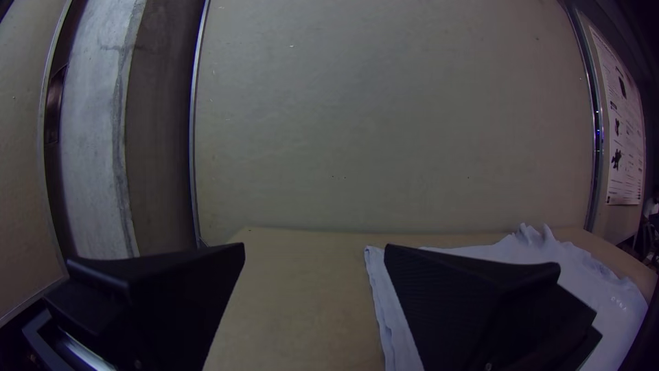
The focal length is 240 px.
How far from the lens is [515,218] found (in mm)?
524

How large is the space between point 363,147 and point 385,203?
147 mm

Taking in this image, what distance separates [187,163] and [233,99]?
23.0 cm

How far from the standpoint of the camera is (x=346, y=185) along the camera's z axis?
1.872 feet

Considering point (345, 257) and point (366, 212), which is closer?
point (345, 257)

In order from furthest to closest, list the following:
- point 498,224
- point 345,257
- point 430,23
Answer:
point 498,224, point 430,23, point 345,257

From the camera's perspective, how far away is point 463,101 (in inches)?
19.59

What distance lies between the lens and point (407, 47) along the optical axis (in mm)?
491

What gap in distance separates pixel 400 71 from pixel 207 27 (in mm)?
557

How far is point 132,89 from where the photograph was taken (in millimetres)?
389

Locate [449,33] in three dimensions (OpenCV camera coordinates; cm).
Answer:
(36.9, -42.4, 46.5)

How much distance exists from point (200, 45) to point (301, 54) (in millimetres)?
307

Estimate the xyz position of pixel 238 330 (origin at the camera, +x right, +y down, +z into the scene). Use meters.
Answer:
(-0.084, 0.157, 0.219)

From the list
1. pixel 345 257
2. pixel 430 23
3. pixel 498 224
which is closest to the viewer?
pixel 345 257

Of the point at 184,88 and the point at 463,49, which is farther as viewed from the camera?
the point at 184,88

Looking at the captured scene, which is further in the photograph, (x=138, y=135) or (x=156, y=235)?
(x=156, y=235)

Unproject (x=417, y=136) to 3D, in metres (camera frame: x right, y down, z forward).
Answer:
(0.250, -0.127, 0.530)

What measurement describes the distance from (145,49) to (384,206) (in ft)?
2.365

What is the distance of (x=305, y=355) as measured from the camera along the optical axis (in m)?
0.193

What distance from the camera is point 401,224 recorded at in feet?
1.878

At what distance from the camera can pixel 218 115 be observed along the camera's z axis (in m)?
0.570

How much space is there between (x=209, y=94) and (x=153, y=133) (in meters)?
0.185

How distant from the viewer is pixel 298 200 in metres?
0.590
